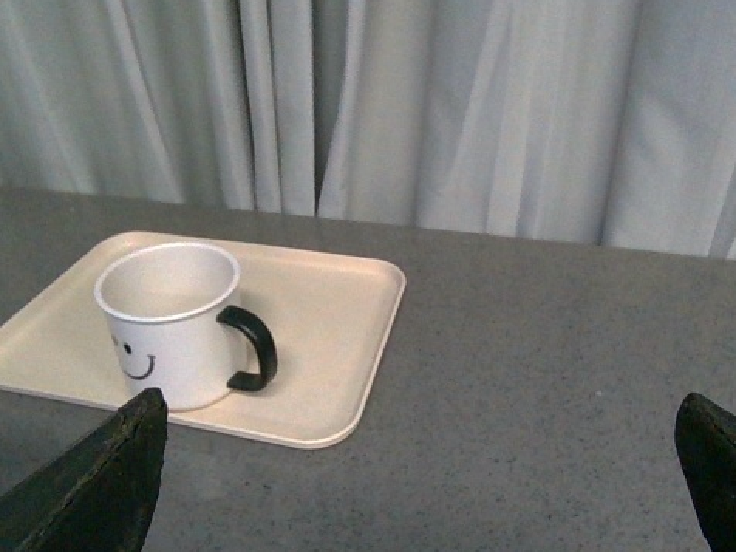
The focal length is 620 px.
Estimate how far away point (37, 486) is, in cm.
7.4
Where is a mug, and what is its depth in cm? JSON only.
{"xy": [183, 333], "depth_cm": 38.3}
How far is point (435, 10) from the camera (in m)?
0.53
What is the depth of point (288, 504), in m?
0.37
